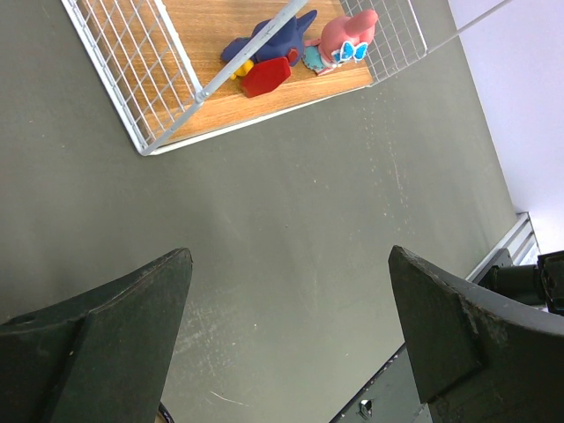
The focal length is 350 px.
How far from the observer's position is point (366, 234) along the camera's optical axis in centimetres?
35.9

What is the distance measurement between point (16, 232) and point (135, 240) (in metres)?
0.058

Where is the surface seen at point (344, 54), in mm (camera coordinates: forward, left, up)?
(296, -50, 136)

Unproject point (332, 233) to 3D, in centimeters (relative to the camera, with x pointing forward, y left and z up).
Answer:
(32.5, -4.3, -2.1)

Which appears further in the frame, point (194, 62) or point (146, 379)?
point (194, 62)

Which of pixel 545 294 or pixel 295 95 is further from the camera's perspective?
pixel 545 294

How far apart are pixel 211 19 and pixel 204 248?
6.92 inches

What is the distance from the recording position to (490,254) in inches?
22.61

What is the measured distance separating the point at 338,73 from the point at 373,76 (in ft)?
0.305

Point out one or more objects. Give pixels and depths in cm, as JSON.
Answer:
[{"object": "pink toy", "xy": [345, 40], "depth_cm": 29.0}, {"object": "blue-and-red toy", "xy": [264, 57], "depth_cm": 23.6}]

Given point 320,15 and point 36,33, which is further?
point 320,15

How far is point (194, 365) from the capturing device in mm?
215

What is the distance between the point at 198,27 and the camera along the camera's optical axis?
25.5 cm

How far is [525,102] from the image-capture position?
68.2 centimetres

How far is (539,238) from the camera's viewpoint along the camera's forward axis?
746mm

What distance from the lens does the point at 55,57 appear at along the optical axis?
0.646 feet

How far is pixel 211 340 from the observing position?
0.740 feet

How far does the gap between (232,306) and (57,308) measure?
0.164 meters
